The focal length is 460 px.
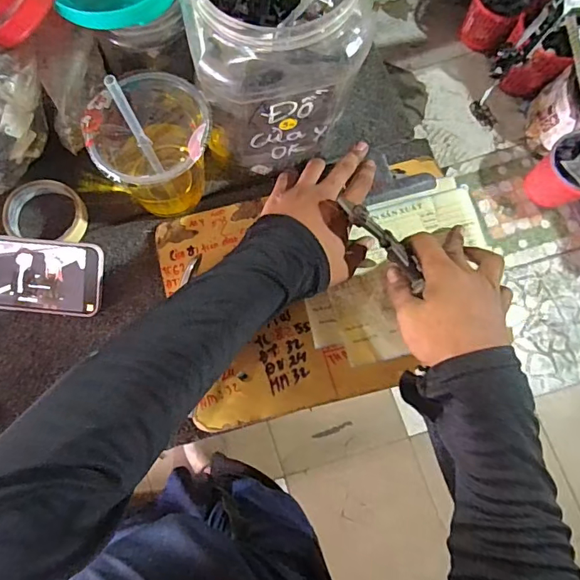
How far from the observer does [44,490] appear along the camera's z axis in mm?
242

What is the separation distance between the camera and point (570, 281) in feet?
5.596

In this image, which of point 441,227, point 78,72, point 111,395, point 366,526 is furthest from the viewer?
point 366,526

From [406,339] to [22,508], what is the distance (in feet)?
1.047

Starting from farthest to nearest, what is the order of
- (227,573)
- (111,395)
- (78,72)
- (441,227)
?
(441,227) → (78,72) → (227,573) → (111,395)

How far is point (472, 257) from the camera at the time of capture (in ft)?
1.658

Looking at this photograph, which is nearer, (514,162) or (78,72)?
(78,72)

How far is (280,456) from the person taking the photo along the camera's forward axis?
1501 millimetres

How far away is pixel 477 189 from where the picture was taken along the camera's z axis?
1.700 meters

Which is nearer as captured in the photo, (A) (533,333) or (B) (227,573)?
(B) (227,573)

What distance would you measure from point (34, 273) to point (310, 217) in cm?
30.4

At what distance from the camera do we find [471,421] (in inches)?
15.59

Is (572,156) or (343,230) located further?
(572,156)

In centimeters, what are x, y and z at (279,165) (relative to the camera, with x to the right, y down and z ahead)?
(-1.5, -14.4, 52.9)

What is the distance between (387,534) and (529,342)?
76.6 cm

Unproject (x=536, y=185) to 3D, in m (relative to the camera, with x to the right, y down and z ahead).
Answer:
(0.829, -0.370, 1.732)

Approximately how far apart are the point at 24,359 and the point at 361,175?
0.419 m

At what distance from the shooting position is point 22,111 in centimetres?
42.3

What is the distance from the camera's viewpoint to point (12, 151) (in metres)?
0.439

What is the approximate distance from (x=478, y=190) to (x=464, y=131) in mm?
229

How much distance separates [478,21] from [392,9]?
0.352m

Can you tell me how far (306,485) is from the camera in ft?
4.959

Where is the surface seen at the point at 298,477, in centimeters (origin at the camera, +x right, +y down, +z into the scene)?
(1.3, 58.2, 151.1)
